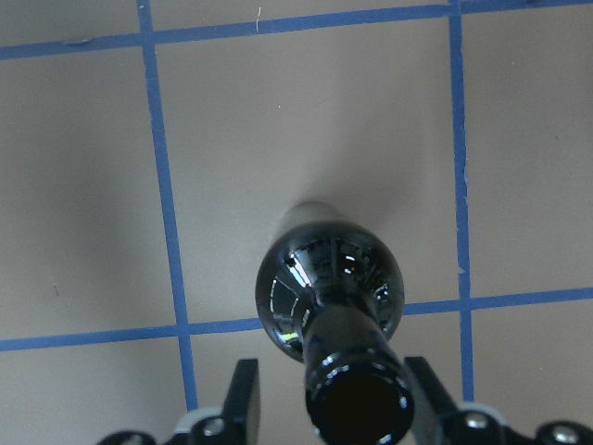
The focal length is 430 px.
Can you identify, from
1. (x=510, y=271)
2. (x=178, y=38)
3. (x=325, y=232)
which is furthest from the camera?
(x=510, y=271)

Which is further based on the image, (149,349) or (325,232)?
(149,349)

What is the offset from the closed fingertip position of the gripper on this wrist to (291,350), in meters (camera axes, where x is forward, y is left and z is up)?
(0.027, 0.015, 0.003)

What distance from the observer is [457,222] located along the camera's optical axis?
0.35 meters

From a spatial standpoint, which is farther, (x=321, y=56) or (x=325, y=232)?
(x=321, y=56)

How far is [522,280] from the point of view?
0.36 metres

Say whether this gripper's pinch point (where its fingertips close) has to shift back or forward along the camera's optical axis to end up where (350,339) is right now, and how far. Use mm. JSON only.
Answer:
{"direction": "back", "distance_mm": 39}

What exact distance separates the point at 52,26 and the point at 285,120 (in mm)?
197

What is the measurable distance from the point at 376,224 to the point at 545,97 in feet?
0.55

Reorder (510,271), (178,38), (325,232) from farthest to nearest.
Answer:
(510,271) > (178,38) > (325,232)

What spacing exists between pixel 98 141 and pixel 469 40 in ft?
1.00

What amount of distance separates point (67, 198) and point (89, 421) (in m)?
0.20

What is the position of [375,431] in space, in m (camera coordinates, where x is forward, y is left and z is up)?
(0.112, -0.019, -0.055)

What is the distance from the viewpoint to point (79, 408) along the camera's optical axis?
375 mm

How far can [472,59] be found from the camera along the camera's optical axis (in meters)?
0.34

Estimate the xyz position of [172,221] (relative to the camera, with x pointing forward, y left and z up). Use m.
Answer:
(0.354, 0.107, -0.001)

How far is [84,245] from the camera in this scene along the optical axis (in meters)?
0.36

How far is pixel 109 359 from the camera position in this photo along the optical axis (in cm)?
36.9

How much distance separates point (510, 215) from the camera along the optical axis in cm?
35.4

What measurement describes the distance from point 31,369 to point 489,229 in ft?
1.35

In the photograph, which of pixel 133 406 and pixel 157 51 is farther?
pixel 133 406

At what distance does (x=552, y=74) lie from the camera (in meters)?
0.34

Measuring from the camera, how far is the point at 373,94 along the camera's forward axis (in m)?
0.34

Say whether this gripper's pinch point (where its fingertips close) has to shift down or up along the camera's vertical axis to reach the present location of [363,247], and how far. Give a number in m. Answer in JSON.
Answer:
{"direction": "up", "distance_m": 0.048}

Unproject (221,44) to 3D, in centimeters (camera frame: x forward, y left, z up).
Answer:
(33.6, 6.3, 13.8)

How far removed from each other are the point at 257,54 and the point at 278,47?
0.057 feet

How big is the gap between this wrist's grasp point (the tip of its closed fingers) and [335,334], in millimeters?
42
